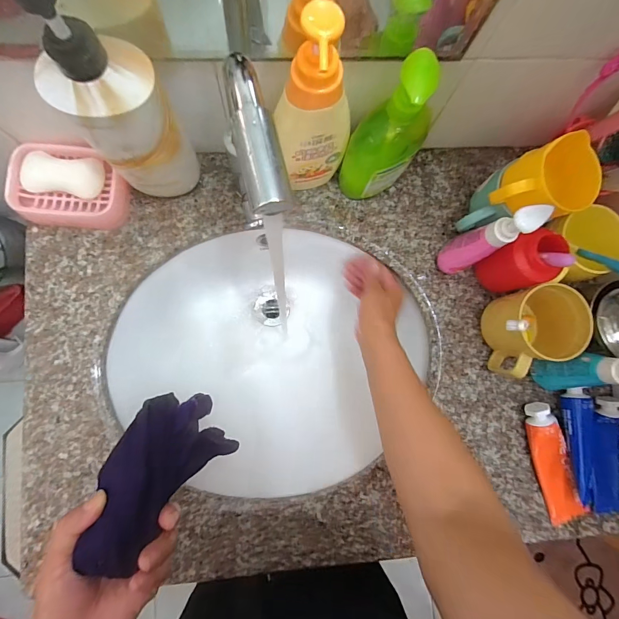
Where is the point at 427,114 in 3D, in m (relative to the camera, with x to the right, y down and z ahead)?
(0.126, -0.208, 0.380)

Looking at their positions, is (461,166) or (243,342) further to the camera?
(243,342)

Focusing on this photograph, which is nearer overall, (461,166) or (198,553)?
(198,553)

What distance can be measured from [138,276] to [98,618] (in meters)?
0.337

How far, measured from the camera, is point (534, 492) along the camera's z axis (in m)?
0.458

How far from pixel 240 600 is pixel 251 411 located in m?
0.239

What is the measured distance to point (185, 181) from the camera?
1.398 ft

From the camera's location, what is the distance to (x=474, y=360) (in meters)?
0.471

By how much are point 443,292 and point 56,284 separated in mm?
494

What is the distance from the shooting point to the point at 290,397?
23.23 inches

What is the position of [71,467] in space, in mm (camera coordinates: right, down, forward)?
(-282, 187, 423)

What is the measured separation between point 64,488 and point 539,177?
62.5 centimetres

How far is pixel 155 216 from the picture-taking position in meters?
0.460

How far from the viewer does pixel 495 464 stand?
45.8 cm

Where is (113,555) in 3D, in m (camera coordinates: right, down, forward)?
(-0.143, 0.180, 0.261)

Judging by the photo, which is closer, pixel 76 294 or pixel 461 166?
pixel 76 294

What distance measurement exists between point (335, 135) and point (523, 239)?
9.31 inches

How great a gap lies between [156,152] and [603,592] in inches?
72.80

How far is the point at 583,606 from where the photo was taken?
123.1 centimetres

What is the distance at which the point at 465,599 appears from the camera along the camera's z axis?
9.42 inches

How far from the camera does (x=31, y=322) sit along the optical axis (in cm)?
43.6
